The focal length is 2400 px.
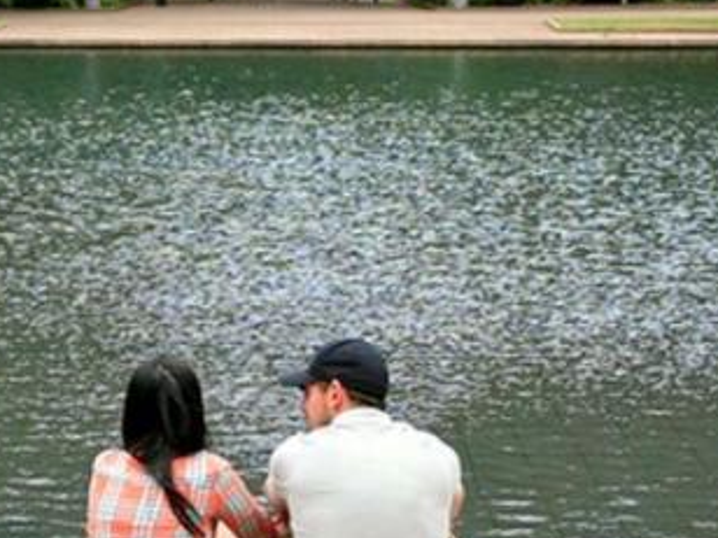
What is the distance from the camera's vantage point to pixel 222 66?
35.3 metres

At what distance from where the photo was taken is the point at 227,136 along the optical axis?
2393 cm

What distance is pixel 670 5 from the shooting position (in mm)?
55070

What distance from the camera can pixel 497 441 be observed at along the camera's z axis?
10583 millimetres

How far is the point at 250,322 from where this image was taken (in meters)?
13.3

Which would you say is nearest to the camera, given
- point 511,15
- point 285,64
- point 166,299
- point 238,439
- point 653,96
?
point 238,439

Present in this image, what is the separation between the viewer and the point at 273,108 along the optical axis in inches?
1081

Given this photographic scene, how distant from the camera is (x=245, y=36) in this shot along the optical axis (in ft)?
135

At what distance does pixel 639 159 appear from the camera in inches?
853

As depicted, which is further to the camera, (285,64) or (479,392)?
(285,64)

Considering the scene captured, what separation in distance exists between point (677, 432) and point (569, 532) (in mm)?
1888

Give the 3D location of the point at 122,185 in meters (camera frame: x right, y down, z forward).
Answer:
(-1.94, -0.69, 19.70)

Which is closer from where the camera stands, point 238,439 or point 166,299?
point 238,439

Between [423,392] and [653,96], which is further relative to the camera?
[653,96]

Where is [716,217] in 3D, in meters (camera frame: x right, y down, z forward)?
(2.63, -0.38, 17.75)

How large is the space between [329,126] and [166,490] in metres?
19.2

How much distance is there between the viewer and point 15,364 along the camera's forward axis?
1221 centimetres

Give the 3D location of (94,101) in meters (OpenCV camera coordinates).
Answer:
(-3.13, -1.99, 28.36)

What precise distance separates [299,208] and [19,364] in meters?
6.22

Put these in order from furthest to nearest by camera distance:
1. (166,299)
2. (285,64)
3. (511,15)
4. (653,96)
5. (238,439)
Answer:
(511,15) > (285,64) > (653,96) > (166,299) > (238,439)

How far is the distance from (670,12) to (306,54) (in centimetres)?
1422

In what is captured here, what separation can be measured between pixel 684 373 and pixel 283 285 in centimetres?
323

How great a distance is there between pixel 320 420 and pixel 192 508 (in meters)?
0.38
